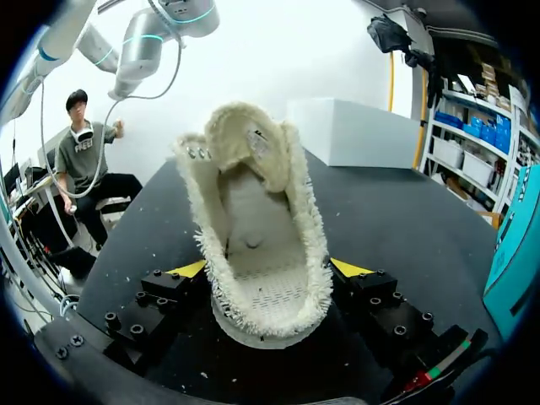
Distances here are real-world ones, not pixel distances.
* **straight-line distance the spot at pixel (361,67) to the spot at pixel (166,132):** 190.6 cm
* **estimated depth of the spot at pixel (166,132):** 126.6 cm
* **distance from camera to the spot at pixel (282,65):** 118.8 cm
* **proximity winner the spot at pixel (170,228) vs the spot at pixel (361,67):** the spot at pixel (170,228)
